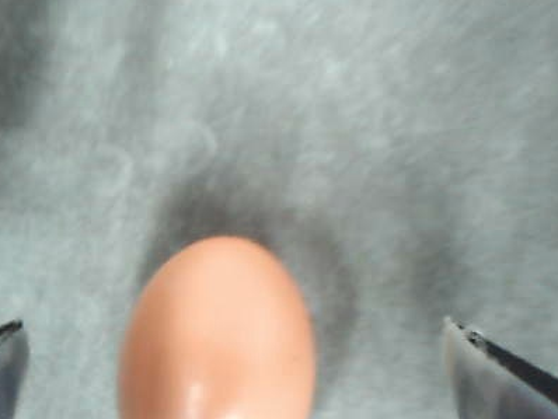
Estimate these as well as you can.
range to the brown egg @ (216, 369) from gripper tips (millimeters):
10
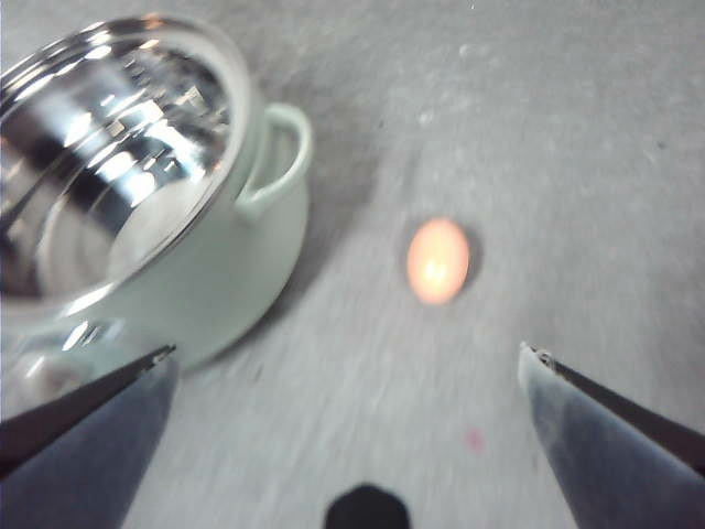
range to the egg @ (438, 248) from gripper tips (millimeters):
214
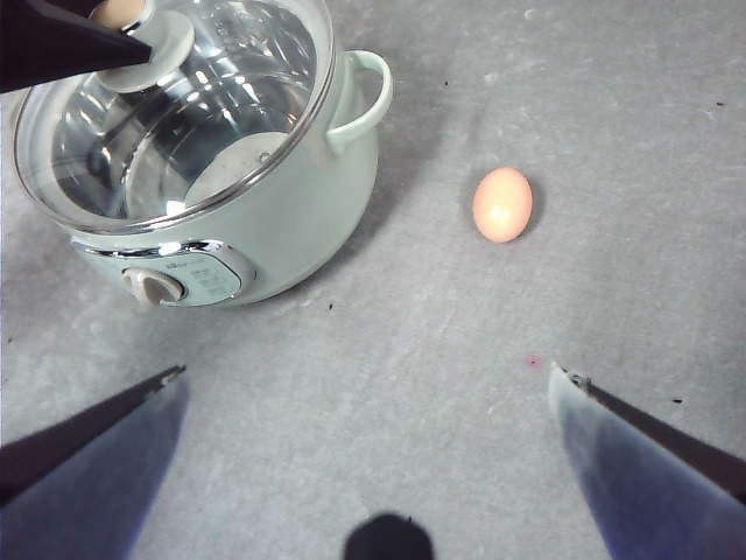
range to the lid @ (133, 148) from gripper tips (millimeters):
398
